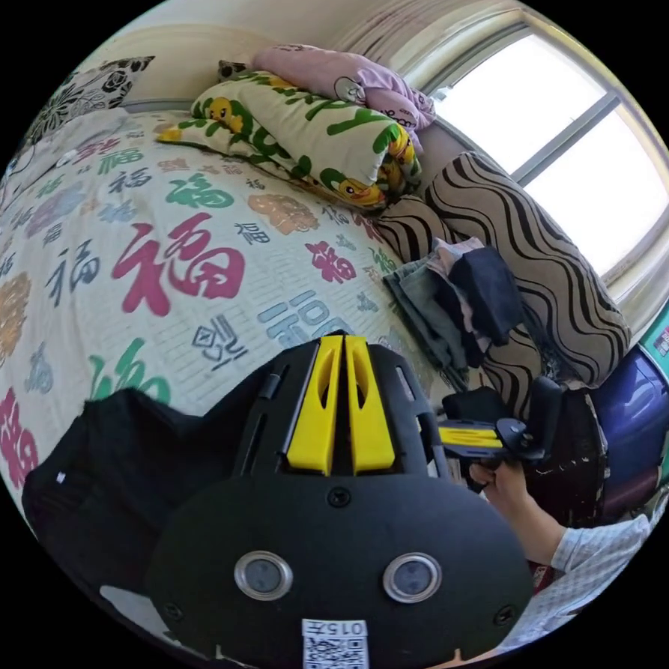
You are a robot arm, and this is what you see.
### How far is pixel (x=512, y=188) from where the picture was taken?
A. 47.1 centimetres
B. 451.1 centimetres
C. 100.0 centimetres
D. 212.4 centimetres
A.

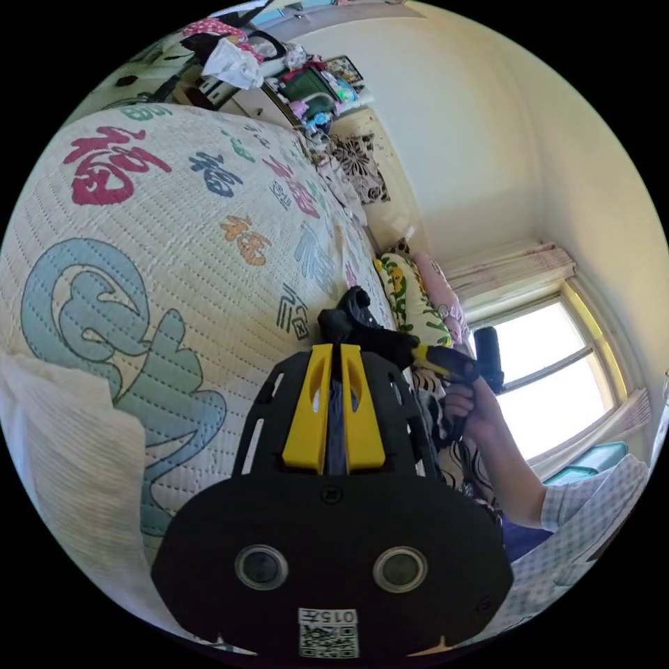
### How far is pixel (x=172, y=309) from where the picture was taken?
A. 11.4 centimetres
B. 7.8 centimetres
A.

